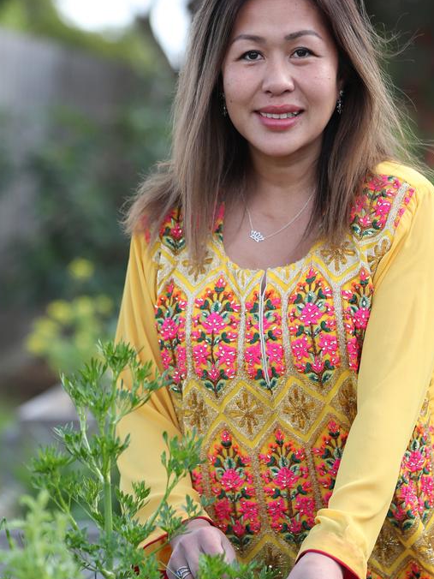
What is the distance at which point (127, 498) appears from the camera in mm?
1537

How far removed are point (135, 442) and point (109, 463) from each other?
1.38 ft

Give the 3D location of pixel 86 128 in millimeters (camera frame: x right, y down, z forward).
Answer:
(-931, -1141, 7997)

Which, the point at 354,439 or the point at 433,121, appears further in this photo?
the point at 433,121

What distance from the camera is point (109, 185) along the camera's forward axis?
8.21m

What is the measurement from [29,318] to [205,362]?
7.33 m

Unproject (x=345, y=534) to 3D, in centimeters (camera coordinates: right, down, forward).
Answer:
(18, 35, 159)

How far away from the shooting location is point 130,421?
1.95 meters

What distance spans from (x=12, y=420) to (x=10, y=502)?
241cm

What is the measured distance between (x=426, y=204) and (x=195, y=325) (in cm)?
44

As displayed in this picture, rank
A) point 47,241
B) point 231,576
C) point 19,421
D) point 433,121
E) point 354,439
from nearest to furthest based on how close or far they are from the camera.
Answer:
1. point 231,576
2. point 354,439
3. point 19,421
4. point 47,241
5. point 433,121

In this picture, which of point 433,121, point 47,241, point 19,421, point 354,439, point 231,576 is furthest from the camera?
point 433,121

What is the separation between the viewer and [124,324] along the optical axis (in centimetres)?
205

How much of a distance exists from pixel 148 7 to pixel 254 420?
8.72 m

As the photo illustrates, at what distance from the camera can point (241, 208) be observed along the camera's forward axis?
2.06 m

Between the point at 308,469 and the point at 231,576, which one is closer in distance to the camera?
the point at 231,576

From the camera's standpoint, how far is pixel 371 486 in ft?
5.45

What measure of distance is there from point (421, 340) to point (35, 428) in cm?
301

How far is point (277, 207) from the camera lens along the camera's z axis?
2016mm

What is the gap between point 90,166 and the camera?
7986 millimetres

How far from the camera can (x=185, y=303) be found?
1947 millimetres

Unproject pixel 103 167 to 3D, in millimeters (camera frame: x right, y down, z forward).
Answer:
(-837, -898, 8277)

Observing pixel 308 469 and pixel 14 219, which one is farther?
pixel 14 219
